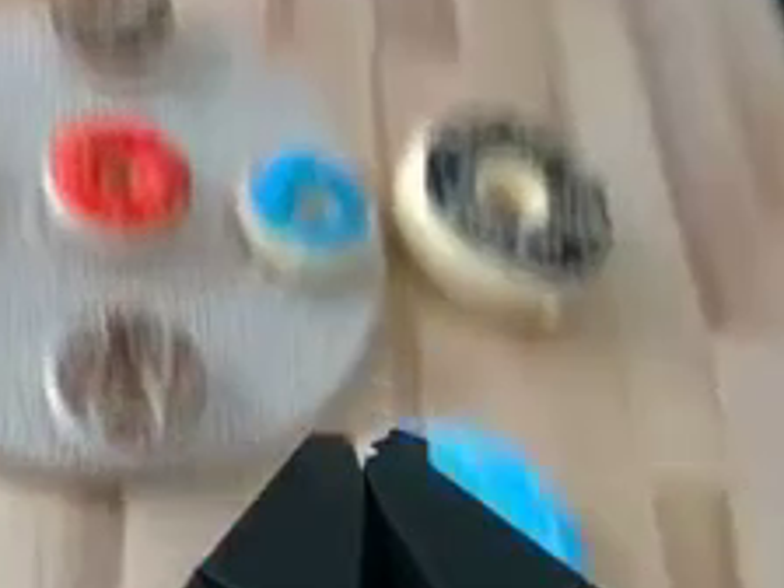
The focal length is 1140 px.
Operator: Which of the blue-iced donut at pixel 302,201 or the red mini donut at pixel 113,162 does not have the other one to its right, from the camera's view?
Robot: the blue-iced donut
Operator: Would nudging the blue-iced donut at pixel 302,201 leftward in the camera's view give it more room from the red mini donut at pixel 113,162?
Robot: no
